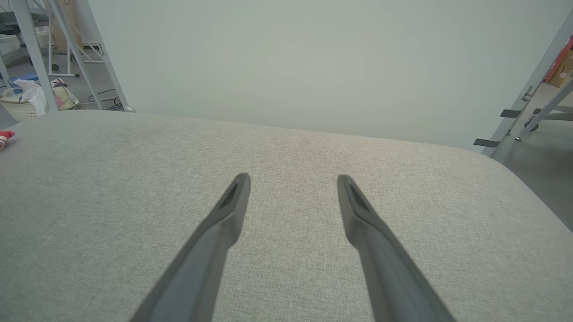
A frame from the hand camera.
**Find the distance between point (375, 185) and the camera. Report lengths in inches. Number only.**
12.6

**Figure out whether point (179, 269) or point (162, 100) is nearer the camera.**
point (179, 269)

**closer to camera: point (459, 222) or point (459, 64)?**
point (459, 222)

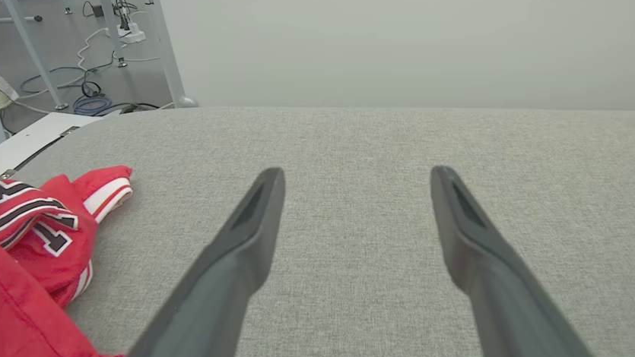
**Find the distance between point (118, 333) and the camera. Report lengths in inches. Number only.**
9.4

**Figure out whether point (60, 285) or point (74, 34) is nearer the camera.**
point (60, 285)

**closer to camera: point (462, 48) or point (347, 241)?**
point (347, 241)

